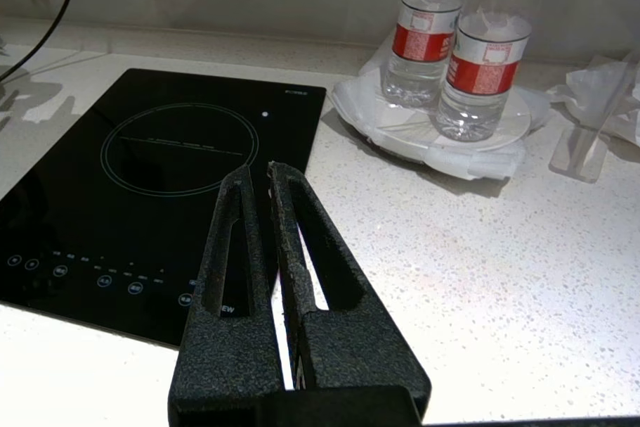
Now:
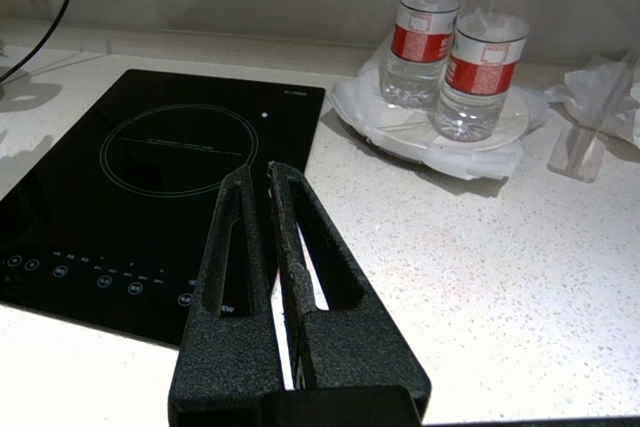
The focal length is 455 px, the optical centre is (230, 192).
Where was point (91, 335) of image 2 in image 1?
[91, 334]
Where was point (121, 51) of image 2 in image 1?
[122, 50]
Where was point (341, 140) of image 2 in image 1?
[342, 139]
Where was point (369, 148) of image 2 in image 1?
[370, 148]
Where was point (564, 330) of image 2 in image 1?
[565, 331]
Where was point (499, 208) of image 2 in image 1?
[500, 208]
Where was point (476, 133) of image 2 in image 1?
[478, 133]
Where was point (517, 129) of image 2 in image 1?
[518, 129]
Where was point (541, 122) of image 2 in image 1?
[543, 122]
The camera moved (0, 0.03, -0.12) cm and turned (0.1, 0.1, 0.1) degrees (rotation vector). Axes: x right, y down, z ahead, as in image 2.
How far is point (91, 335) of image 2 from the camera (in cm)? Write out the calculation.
In image 1: (91, 334)
Lens distortion: small
Corrected for the turn = (91, 334) rotated by (-0.1, -0.1, -0.1) degrees = (90, 335)
Parallax in x = 90 − 91 = -1 px, too small to triangulate
Depth by eye ≈ 37.5 cm
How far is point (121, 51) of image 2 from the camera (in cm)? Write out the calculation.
In image 1: (122, 50)
Lens distortion: small
Corrected for the turn = (122, 50) rotated by (-0.1, -0.1, -0.1) degrees = (121, 51)
Parallax in x = 121 − 121 = 0 px, too small to triangulate
Depth by eye ≈ 76.4 cm
